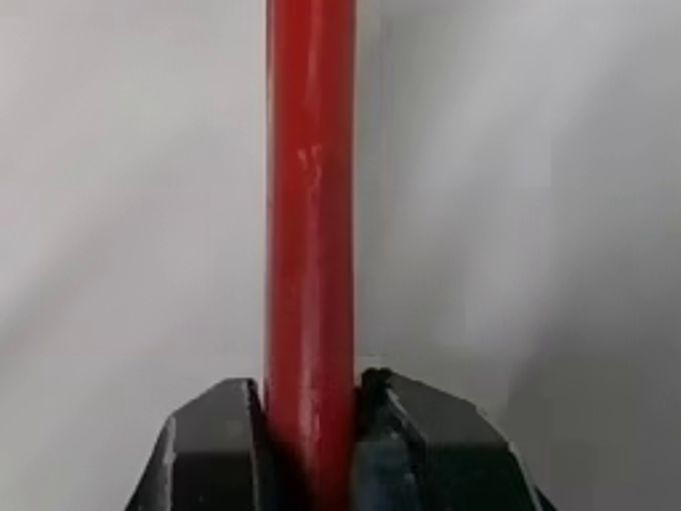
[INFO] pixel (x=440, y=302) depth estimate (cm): 12.1
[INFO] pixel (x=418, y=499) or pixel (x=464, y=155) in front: pixel (x=418, y=499)
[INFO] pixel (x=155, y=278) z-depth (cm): 12.7
